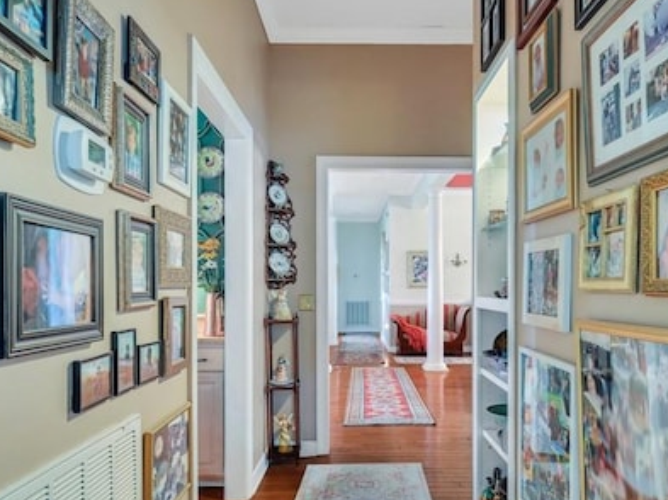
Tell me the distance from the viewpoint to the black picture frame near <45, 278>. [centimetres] 109.8 centimetres
